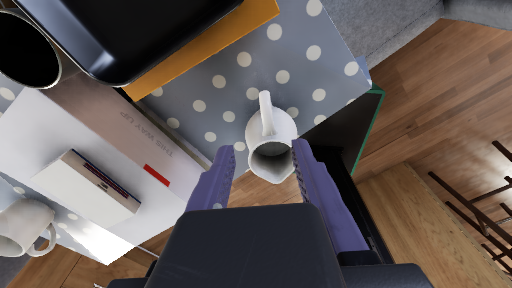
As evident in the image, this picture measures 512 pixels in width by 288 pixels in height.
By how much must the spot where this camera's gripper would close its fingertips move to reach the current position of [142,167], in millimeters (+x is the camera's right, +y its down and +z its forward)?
(-149, 24, 120)

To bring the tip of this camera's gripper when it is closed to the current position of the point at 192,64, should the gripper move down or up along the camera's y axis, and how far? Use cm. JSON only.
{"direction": "up", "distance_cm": 6.4}

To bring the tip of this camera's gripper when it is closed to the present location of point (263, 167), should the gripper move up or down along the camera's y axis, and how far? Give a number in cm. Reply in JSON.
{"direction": "down", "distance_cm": 2.5}

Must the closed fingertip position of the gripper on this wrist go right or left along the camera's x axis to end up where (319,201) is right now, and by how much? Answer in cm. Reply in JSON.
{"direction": "right", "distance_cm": 2.2}

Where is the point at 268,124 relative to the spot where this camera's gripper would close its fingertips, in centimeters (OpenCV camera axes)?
(0.9, -2.8, 9.1)

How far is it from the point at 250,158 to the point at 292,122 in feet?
0.266

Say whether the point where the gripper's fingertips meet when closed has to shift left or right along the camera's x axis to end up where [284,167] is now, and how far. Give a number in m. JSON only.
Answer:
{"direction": "right", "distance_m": 0.033}

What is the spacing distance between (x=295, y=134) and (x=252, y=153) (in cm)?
6.4

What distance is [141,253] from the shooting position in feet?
5.996

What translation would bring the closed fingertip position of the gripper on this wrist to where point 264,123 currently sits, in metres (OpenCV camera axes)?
(0.005, -0.029, 0.091)

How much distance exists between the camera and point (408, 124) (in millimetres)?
1214

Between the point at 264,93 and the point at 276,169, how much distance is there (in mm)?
105

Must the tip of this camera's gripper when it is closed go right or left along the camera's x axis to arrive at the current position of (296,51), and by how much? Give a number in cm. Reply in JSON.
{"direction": "right", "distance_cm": 4.9}

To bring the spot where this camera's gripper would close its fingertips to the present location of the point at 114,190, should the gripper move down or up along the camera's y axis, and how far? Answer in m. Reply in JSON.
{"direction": "down", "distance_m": 0.054}

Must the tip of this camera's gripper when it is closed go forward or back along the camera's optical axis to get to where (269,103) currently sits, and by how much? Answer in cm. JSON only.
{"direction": "forward", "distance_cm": 8.7}

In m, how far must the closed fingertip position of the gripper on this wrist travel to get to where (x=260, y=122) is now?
0.133

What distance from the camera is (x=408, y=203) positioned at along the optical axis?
3.864 ft

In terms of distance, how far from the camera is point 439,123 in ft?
3.971

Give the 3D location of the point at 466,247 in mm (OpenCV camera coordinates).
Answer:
(849, 417, 919)

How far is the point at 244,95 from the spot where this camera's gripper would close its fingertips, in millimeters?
186
